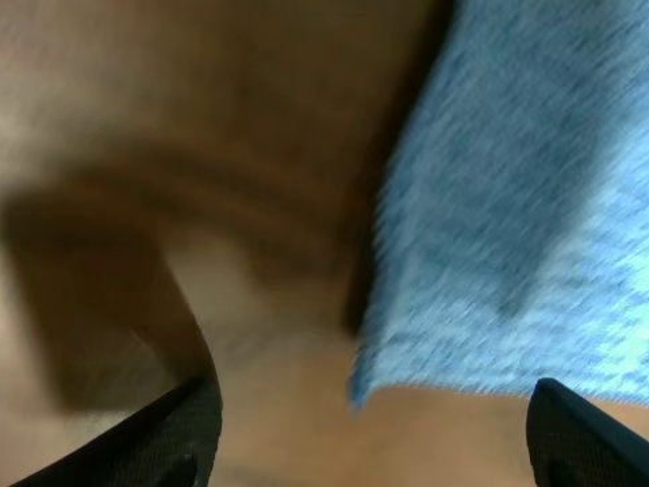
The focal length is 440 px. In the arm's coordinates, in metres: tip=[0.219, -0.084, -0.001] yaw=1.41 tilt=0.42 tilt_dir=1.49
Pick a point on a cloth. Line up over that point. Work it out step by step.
Cloth: at (587, 237)
Going straight down, the gripper lands at: (344, 364)
Error right in the picture ≈ 0.064 m
Error up in the picture ≈ 0.026 m
Picture right, in the arm's axes = (cos(yaw), sin(yaw)) = (cos(1.41), sin(1.41)) = (0.160, 0.987)
Picture up, in the arm's axes = (-sin(yaw), cos(yaw)) = (-0.987, 0.160)
Move = error right × picture right + error up × picture up = 0.064 × (0.160, 0.987) + 0.026 × (-0.987, 0.160) = (-0.015, 0.067) m
New position = tip + move = (0.219, -0.084) + (-0.015, 0.067) = (0.204, -0.017) m
Distance to move = √((-0.015)² + 0.067²) = 0.069 m
Already lined up (within 0.02 m)? 0.069 ≥ 0.02, so no
